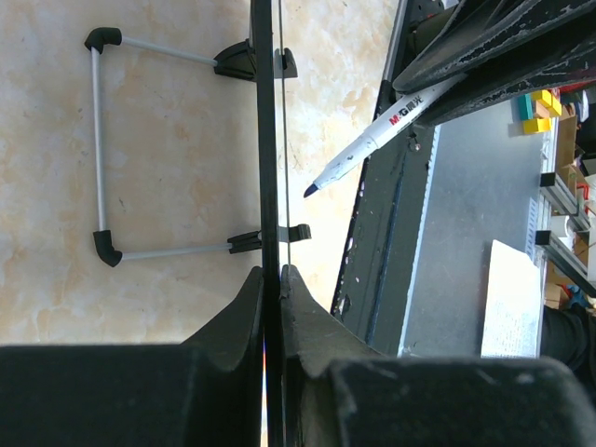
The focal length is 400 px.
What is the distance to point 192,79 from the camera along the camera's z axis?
310mm

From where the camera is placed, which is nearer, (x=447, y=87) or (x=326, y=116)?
(x=447, y=87)

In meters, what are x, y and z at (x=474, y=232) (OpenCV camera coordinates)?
(0.266, 0.013, 0.624)

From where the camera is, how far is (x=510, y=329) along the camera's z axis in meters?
0.680

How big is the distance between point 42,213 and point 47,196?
11 millimetres

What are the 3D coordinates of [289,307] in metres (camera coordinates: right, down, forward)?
(-0.002, 0.021, 0.101)

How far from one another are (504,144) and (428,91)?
2.133 feet

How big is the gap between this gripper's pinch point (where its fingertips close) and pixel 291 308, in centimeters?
4.9

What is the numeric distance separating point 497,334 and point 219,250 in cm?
52.3

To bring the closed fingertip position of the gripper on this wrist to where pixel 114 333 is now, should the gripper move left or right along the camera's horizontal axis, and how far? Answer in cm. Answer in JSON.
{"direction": "left", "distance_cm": 11.4}

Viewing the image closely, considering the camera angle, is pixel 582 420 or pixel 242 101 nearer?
pixel 582 420

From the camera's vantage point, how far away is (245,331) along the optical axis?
8.5cm

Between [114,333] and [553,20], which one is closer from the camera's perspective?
[553,20]

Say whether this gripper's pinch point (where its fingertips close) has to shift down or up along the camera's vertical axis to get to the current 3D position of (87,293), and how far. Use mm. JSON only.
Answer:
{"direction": "down", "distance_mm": 26}

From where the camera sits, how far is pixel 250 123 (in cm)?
34.8

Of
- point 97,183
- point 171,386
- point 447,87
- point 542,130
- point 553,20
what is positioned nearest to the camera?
point 171,386

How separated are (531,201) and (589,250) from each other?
33.2 cm

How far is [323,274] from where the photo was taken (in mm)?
403

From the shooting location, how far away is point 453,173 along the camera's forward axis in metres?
0.591

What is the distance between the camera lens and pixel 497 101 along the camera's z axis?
0.492ft

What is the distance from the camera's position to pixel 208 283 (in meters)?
0.312

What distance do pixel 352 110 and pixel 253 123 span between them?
14.2 cm

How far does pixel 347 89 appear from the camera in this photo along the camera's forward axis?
44.2 centimetres

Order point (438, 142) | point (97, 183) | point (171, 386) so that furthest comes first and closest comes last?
1. point (438, 142)
2. point (97, 183)
3. point (171, 386)

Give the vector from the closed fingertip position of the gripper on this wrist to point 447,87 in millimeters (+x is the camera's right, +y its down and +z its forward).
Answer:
(66, -71, 8)

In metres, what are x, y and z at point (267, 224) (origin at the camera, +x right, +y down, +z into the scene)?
(-0.010, 0.000, 0.130)

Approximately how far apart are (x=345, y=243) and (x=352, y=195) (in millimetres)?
54
